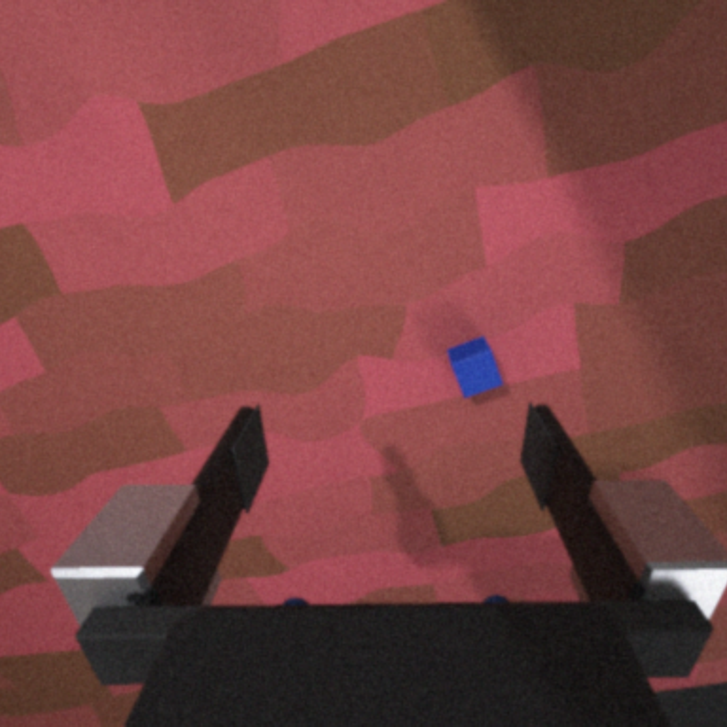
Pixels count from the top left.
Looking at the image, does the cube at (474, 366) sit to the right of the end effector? yes
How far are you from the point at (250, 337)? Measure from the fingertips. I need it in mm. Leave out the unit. 126
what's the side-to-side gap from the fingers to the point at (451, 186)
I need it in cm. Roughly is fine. 3 right
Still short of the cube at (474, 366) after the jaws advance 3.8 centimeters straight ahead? yes
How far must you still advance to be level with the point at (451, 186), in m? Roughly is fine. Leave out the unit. 0.10
